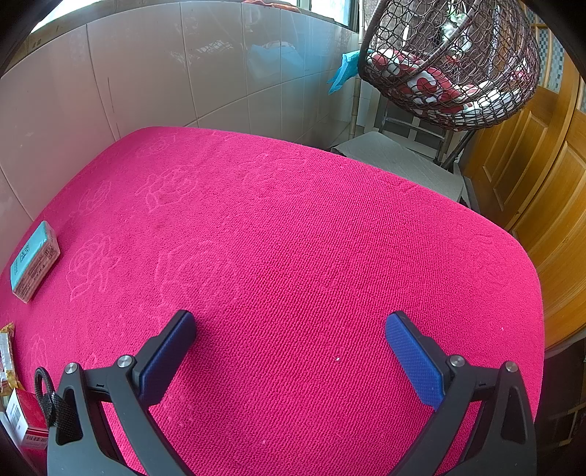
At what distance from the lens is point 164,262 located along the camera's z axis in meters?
0.134

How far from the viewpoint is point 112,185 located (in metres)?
0.191

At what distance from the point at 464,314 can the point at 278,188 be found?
0.164m

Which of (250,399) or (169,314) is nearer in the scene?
(250,399)

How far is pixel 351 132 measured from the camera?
4.464 feet

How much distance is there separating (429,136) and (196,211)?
1.865 m

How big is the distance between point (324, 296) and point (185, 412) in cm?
9.7

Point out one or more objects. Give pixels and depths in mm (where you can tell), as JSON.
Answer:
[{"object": "pink cloth-covered table", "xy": [293, 238], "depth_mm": 143}, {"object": "wicker hanging chair", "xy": [451, 62]}, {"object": "orange snack packet", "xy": [6, 355]}, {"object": "tiled wall", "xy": [165, 73], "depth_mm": 281}, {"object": "teal box", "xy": [35, 261]}]

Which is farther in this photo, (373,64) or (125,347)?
(373,64)

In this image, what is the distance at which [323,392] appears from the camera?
8.9 centimetres

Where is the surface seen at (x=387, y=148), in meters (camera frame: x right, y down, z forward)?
(0.486, -0.496, 0.985)

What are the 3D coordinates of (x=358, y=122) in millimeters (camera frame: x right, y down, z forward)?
(557, -1040, 1617)

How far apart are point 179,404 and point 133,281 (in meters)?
0.087

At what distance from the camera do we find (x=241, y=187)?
0.571 ft

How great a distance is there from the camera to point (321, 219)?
0.503 feet

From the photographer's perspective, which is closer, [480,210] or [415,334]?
[415,334]

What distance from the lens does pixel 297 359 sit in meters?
0.099

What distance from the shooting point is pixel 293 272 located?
128 mm
